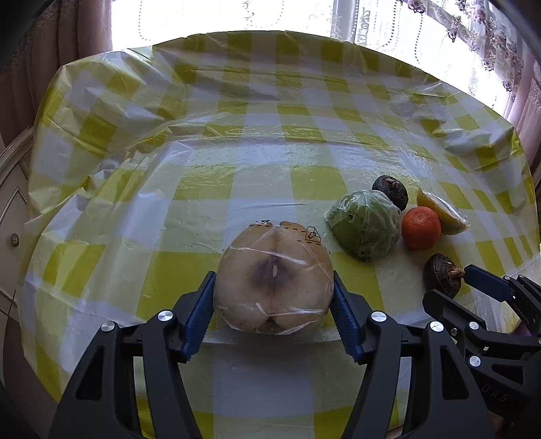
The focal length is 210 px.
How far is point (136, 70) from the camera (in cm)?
23.6
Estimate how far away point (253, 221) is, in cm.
16.8
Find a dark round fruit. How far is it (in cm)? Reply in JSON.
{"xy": [387, 185], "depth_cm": 17.5}
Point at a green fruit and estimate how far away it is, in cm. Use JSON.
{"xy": [363, 220], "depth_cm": 13.8}
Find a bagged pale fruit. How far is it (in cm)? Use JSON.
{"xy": [275, 282], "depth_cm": 9.4}
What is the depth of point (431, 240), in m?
0.134
